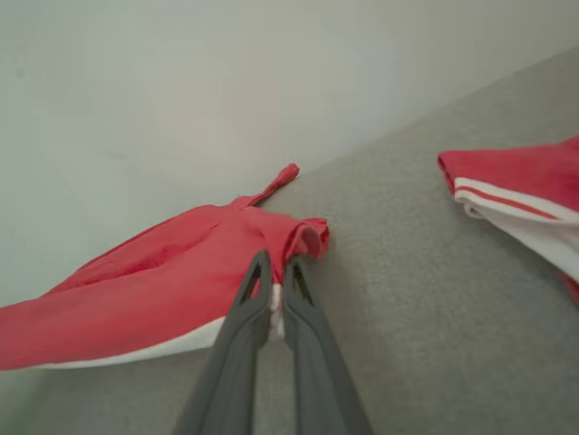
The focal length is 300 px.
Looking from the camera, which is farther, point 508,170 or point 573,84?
point 573,84

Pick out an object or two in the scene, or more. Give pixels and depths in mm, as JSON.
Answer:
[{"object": "striped garment", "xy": [558, 193], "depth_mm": 120}]

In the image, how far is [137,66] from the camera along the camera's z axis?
39.4 cm

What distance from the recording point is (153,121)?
1.457 ft

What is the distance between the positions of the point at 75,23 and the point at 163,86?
0.412ft

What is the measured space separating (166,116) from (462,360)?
0.458 metres

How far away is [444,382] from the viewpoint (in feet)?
0.405

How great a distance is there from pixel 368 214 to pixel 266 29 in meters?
0.296

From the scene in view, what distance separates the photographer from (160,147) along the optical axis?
47.3 centimetres

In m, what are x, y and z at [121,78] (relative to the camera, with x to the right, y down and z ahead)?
(-0.234, -0.194, 0.403)

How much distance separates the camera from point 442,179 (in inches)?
7.88

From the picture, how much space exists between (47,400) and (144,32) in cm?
40.9

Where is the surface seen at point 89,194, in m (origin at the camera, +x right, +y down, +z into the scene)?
(-0.366, -0.042, 0.530)

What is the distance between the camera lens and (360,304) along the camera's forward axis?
0.537 feet

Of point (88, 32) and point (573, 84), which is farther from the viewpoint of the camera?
point (88, 32)

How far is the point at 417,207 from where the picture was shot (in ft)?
0.635

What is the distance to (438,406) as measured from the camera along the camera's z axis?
11.9 centimetres

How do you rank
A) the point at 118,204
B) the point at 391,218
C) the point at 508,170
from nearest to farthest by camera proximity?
the point at 508,170
the point at 391,218
the point at 118,204
